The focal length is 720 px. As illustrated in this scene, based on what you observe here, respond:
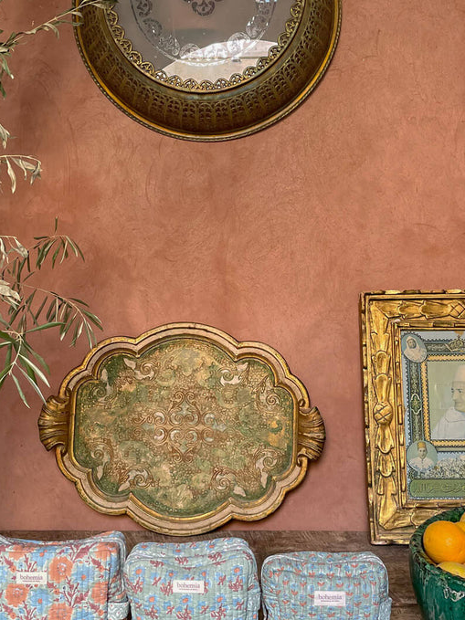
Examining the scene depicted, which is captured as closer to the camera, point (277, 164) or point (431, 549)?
point (431, 549)

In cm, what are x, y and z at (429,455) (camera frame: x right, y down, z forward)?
(39, 29, 145)

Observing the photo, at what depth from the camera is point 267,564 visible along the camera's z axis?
1.09m

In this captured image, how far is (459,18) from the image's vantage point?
1.55 metres

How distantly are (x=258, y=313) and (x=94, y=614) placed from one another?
2.27 feet

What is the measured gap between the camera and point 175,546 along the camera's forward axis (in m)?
1.13

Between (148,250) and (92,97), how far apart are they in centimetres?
36

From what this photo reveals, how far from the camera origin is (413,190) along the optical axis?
5.05 feet

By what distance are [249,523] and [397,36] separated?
1.07m

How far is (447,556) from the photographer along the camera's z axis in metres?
1.08

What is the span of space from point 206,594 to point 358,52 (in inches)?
44.3

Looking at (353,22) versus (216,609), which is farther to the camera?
(353,22)

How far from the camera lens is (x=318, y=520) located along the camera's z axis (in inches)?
58.3

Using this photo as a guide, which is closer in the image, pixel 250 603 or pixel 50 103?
pixel 250 603

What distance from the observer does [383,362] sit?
1480 millimetres

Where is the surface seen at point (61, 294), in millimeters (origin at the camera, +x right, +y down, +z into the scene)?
(-367, -33, 1537)

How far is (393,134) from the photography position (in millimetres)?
1547

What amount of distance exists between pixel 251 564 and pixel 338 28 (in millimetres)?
1095

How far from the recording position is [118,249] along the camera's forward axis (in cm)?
154

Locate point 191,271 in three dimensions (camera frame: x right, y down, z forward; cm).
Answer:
(-9, -8, 154)

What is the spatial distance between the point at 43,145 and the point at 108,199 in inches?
7.3
